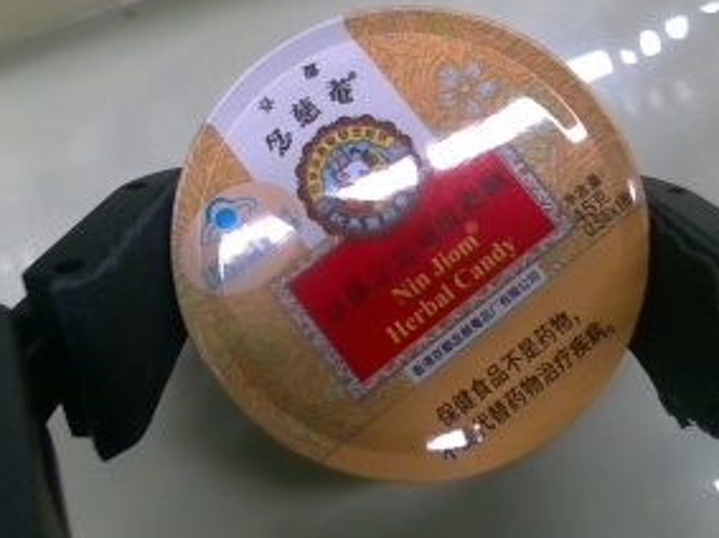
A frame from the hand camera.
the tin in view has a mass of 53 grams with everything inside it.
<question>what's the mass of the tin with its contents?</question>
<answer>it's 53 grams.</answer>
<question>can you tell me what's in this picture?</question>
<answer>a round, gold nin jiom herbal candy tin is between two black gripper fingers, with a shiny pale surface behind it.</answer>
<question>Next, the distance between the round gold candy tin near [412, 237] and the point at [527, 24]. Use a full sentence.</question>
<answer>The distance separating the round gold candy tin near [412, 237] and the point at [527, 24] is roughly 5.8 centimetres.</answer>
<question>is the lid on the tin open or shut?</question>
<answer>it's shut</answer>
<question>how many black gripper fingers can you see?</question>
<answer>there are two black gripper fingers.</answer>
